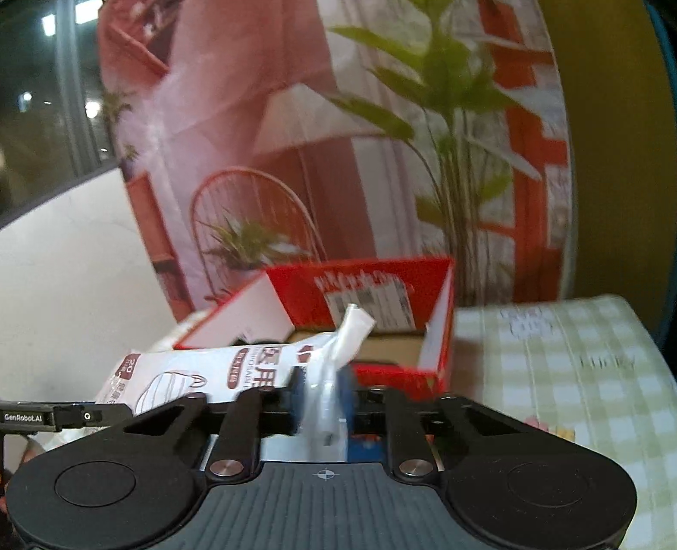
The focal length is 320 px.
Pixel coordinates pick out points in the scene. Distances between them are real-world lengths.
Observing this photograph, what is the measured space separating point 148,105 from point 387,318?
88.2cm

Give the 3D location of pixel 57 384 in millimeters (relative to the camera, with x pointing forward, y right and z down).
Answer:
(879, -1130, 420)

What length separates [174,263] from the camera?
97.0cm

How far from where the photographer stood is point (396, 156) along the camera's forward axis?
0.559 metres

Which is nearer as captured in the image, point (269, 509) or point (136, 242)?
point (269, 509)

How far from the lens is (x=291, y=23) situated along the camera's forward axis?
0.491 m

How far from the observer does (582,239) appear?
471mm

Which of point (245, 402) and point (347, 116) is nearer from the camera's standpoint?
point (245, 402)

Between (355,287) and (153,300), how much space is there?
3.427 ft

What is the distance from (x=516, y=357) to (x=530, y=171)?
1.025 ft

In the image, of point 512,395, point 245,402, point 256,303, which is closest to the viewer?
point 245,402

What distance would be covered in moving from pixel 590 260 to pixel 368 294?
0.440 m

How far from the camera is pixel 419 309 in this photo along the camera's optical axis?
1.508ft

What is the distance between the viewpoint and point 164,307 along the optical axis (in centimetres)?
119.9

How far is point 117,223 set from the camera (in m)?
1.045

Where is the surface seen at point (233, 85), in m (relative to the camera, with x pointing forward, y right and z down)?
(0.604, -0.226, -0.426)

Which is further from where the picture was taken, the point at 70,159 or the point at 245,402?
the point at 70,159

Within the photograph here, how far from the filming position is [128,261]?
1089mm

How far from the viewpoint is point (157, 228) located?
3.075ft

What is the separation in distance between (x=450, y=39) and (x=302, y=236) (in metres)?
0.501

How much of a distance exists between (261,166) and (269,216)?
0.372ft

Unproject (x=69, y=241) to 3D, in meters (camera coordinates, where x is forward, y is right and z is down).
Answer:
(0.914, -1.020, -0.151)

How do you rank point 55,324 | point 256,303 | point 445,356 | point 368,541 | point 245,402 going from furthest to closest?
point 55,324 > point 256,303 > point 445,356 > point 245,402 > point 368,541
